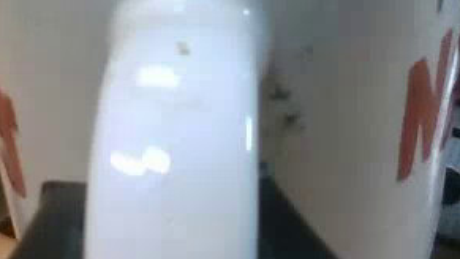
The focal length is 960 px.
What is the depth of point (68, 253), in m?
0.089
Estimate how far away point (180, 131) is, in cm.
9.5
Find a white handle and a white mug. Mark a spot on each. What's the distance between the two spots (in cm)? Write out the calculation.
White handle: pixel (169, 243), depth ≈ 8.8 cm
White mug: pixel (193, 11), depth ≈ 11.1 cm
Offset across the image ≈ 2.2 cm
Depth offset = 11.1 − 8.8 = 2.3 cm
Straight-line distance = √(offset across the image² + depth offset²) = √(2.2² + 2.3²) = 3.2 cm
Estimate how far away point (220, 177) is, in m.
0.093
